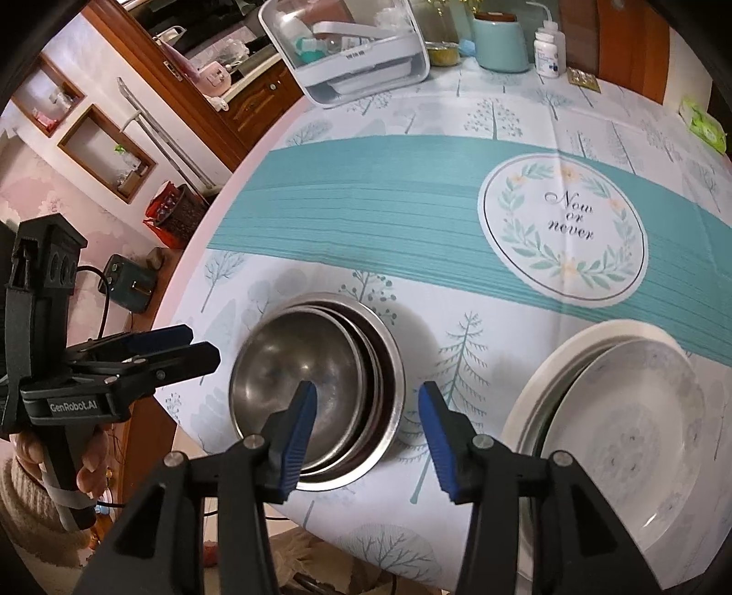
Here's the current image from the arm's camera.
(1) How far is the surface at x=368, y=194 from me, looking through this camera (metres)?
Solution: 0.309 metres
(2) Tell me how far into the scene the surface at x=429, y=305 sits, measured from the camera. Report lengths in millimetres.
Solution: 236 millimetres
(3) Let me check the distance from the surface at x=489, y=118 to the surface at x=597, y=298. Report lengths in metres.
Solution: 0.293 metres
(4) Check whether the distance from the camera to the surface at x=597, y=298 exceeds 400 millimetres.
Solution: no
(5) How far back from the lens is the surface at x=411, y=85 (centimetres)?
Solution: 39.6 centimetres
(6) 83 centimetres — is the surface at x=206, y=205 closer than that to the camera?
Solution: no
